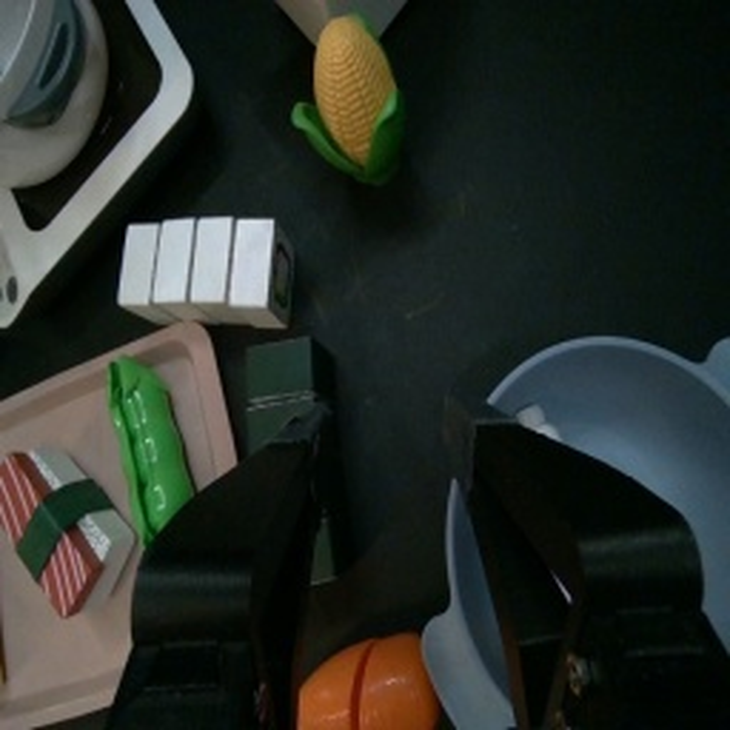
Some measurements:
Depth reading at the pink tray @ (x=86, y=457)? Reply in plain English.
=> Seen from the camera, the pink tray @ (x=86, y=457) lies at a depth of 28.3 cm.
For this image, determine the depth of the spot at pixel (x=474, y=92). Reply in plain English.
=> Judging by eye, the spot at pixel (x=474, y=92) is 26.5 cm from the camera.
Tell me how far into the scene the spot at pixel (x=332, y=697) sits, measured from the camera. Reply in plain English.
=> In this image, the depth of the spot at pixel (x=332, y=697) is roughly 20.4 cm.
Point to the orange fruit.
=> (x=372, y=685)
